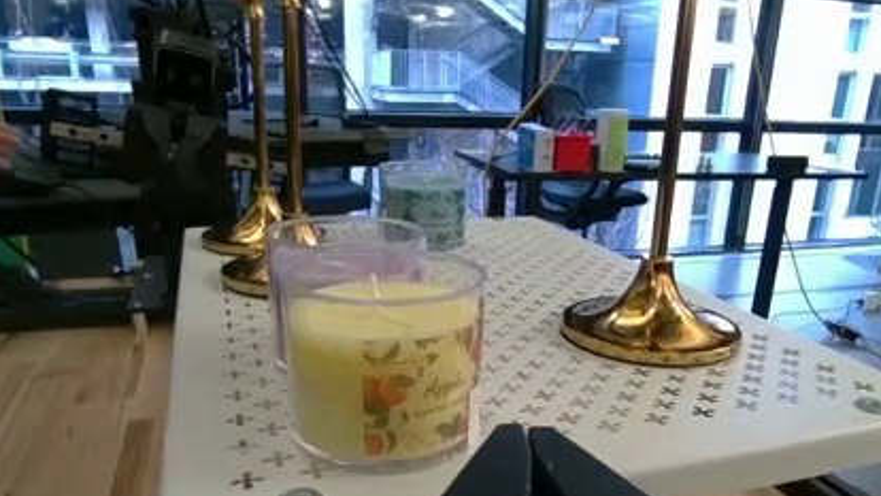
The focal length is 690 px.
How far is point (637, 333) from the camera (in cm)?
24.6
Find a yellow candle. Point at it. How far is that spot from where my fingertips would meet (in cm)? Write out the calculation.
Where the fingertips would meet: pixel (537, 450), depth ≈ 10.9 cm
Yellow candle: pixel (384, 360), depth ≈ 15.6 cm
Forward = object depth − fingertip depth = 15.6 − 10.9 = 4.7 cm
Right of the fingertips ≈ -3.0 cm
Down from the fingertips ≈ -1.2 cm
Total distance = √(forward² + right² + down²) = √(4.7² + (-3.0)² + (-1.2)²) = 5.7 cm
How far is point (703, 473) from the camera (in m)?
0.178
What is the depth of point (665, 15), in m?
4.075
